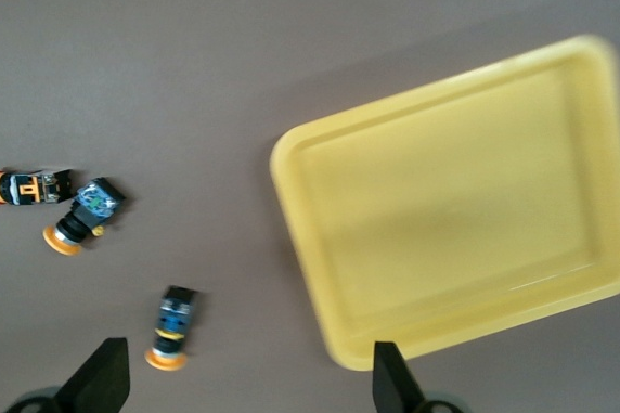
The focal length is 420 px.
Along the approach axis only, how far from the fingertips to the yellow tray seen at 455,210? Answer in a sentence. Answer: Ignoring sideways offset, the yellow tray seen at 455,210 is ahead of the fingertips along the approach axis by 27.4 cm.
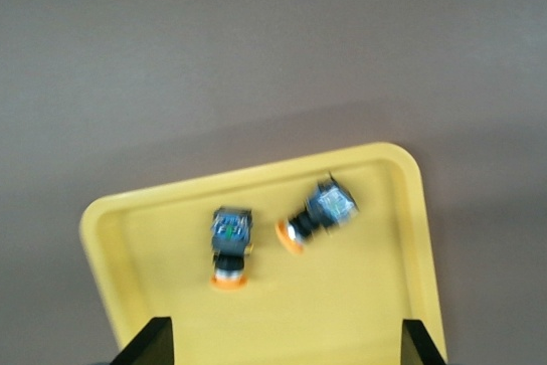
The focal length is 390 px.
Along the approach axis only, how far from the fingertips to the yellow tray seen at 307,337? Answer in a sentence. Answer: Ignoring sideways offset, the yellow tray seen at 307,337 is ahead of the fingertips along the approach axis by 25.2 cm.
